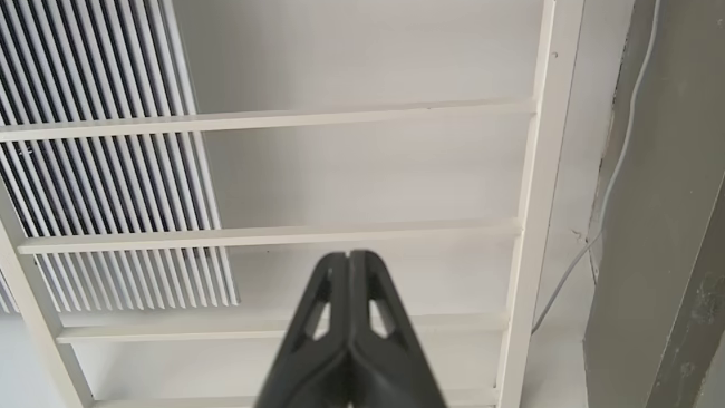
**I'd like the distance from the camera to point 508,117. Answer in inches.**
39.9

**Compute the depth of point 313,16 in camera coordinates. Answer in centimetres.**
92.9

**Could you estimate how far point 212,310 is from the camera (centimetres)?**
106.0

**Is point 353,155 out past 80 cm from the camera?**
yes

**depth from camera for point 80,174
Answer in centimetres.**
87.2

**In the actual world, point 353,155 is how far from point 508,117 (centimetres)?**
29.2

